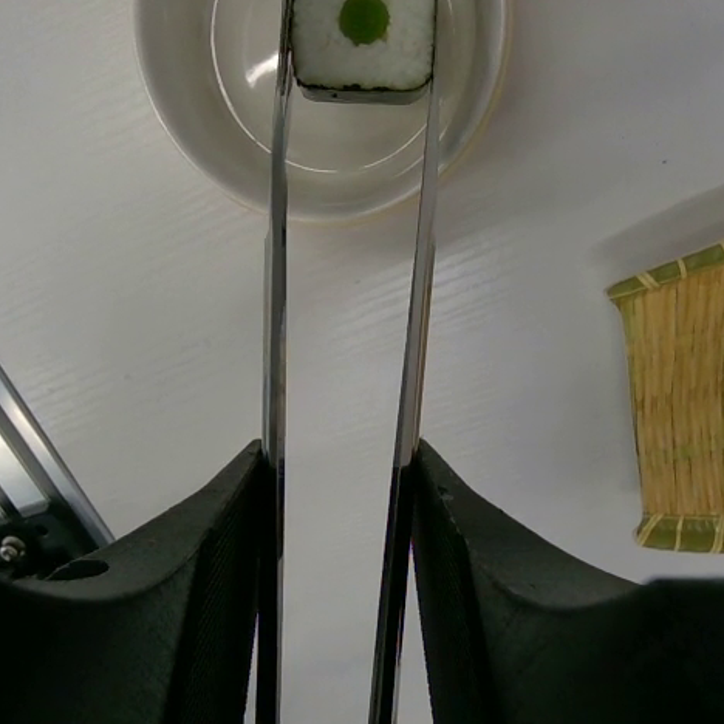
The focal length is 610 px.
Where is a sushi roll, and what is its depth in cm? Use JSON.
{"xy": [361, 44], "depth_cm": 17.2}
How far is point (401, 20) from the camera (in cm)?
17.0
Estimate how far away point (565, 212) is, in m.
0.243
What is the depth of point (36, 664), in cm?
4.3
